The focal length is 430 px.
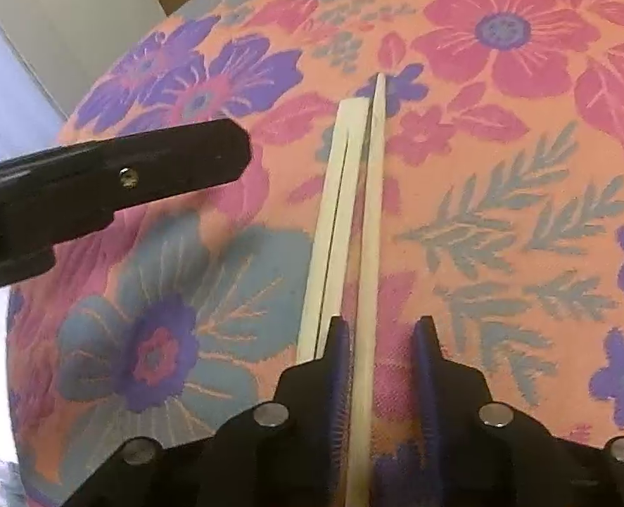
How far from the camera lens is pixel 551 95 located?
15.6cm

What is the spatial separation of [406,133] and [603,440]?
136 mm

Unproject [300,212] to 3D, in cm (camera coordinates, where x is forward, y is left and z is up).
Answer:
(16.8, 0.5, 1.6)

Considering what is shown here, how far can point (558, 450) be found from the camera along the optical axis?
63 mm

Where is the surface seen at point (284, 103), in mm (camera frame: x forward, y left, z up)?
(206, 15, 74)

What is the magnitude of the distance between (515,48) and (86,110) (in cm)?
29.2

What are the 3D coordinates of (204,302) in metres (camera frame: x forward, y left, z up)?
(0.163, 0.042, -0.019)

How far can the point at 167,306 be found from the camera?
0.168 m

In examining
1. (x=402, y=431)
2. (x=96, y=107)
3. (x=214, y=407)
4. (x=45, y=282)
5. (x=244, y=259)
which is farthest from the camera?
(x=96, y=107)

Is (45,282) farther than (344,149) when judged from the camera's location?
Yes

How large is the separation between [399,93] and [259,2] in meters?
0.169

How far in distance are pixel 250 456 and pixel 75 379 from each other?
0.449 ft

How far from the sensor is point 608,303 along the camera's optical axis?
0.365 feet

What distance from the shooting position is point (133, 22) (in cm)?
56.3

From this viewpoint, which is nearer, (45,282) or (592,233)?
(592,233)

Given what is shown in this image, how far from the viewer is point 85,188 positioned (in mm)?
93

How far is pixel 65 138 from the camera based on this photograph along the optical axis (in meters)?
0.276

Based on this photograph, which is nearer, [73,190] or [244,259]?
[73,190]

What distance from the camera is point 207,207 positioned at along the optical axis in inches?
7.35

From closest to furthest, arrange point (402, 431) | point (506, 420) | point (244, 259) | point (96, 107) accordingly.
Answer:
1. point (506, 420)
2. point (402, 431)
3. point (244, 259)
4. point (96, 107)

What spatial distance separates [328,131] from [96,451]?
16.9cm

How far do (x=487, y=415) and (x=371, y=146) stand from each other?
0.392 feet

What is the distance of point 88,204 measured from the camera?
0.317ft
